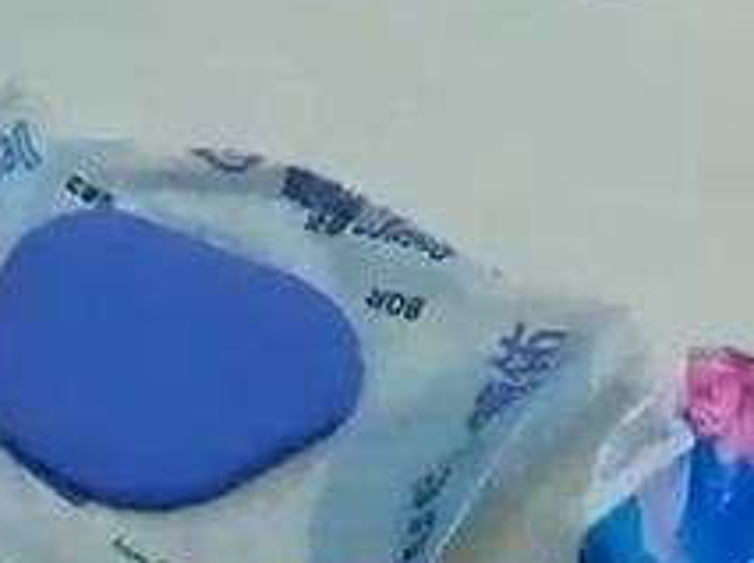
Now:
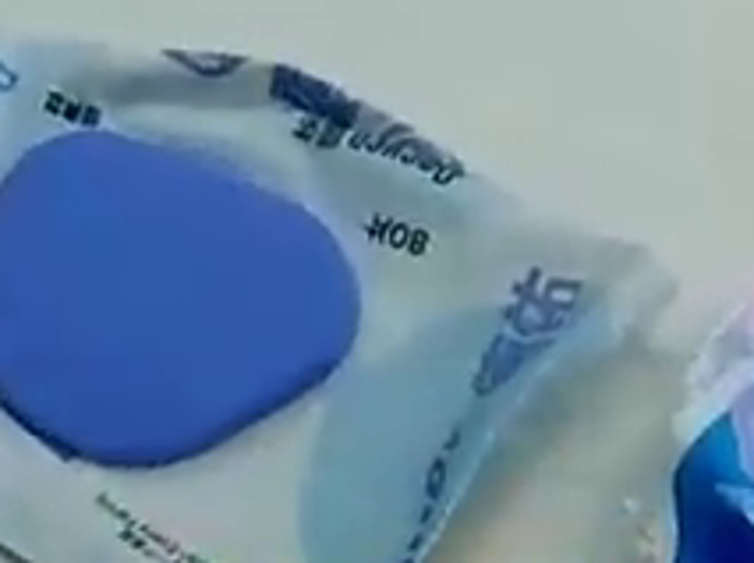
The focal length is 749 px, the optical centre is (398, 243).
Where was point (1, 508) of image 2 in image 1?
[15, 547]
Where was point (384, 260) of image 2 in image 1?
[382, 325]
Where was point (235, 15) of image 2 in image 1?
[239, 80]
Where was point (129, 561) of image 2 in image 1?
out of view
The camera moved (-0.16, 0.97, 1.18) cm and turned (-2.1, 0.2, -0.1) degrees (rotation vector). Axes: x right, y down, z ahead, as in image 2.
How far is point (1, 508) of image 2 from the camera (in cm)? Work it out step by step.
In image 1: (15, 547)
Lens distortion: too large to triangulate
Depth ≈ 13.8 cm
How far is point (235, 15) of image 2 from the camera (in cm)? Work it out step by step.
In image 1: (239, 80)
Lens distortion: too large to triangulate
Depth ≈ 23.5 cm
